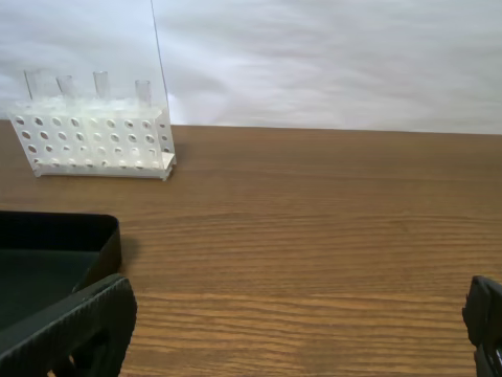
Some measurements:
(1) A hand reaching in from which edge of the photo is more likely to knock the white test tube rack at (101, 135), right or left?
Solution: left
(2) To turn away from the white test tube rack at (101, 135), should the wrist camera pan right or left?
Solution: right
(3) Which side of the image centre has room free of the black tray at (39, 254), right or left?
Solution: right
